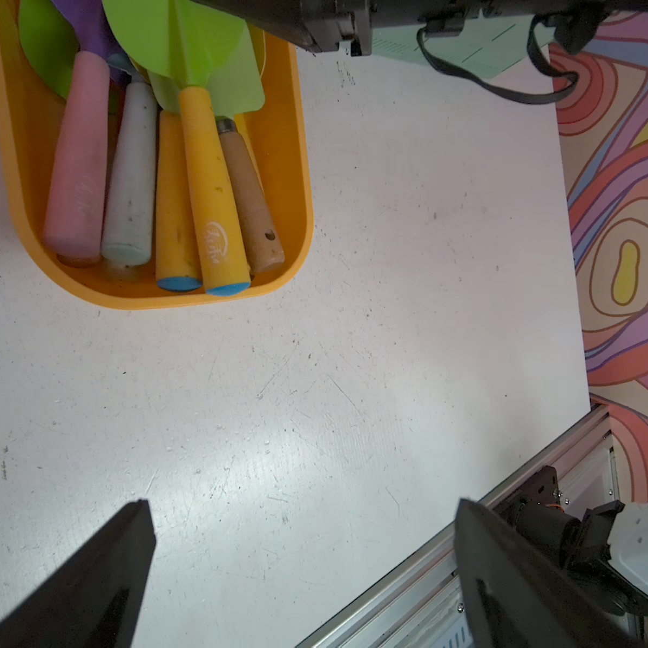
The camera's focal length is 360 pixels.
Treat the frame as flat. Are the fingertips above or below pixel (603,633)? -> The fingertips appear above pixel (603,633) in the frame.
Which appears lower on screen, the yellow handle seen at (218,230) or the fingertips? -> In the image, the fingertips appear lower than the yellow handle seen at (218,230).
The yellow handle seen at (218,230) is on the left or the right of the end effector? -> Going by the photo, left.
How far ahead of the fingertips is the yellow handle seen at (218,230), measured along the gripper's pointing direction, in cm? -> 13.4 centimeters in the pointing direction.
